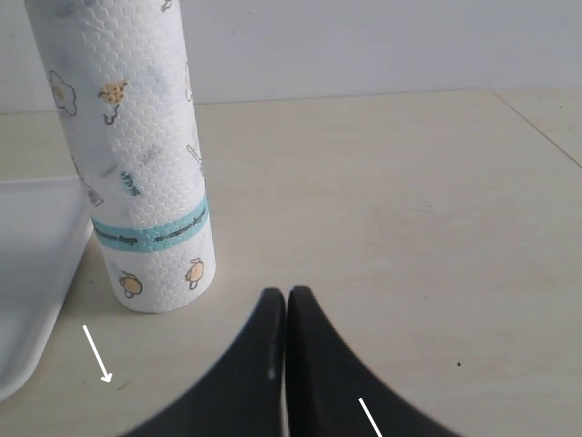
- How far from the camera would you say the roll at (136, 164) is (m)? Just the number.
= 0.272
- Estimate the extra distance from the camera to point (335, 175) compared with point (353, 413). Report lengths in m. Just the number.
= 0.437
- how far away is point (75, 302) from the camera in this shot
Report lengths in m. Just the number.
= 0.355
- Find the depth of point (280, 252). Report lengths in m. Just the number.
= 0.397
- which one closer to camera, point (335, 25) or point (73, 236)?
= point (73, 236)
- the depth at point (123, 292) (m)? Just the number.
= 0.337
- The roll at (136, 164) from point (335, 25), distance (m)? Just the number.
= 0.435
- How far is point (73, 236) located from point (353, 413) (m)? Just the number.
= 0.409
